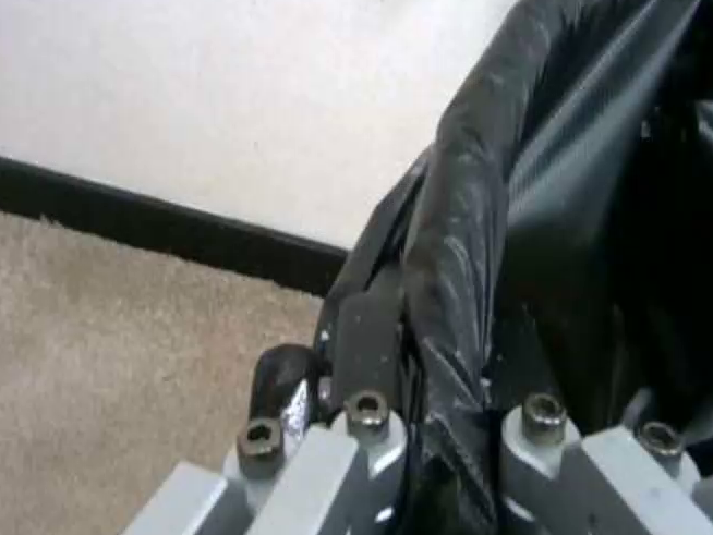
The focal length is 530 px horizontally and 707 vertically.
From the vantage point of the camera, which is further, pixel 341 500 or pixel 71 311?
pixel 71 311

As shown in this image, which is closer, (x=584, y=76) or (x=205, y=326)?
(x=584, y=76)

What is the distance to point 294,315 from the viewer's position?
0.611 metres

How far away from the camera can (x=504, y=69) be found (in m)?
0.146

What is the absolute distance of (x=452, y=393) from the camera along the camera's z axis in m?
0.103

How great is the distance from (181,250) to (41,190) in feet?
0.518

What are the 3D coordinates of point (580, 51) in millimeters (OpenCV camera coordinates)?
(70, -51, 165)

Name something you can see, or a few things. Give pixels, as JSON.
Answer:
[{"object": "trash bag", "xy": [618, 170]}]

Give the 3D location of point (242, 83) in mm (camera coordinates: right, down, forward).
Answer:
(-114, -139, 544)

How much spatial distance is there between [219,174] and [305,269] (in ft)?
0.409

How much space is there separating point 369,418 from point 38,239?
62.3 cm

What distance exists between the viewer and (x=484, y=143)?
13.5 centimetres

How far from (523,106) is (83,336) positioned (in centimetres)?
52.1

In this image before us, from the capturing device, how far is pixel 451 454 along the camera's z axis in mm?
98

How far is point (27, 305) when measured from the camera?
56.4 centimetres

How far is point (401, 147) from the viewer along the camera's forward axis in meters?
0.563

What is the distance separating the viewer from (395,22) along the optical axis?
0.506m

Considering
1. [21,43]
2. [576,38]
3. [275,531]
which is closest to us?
[275,531]
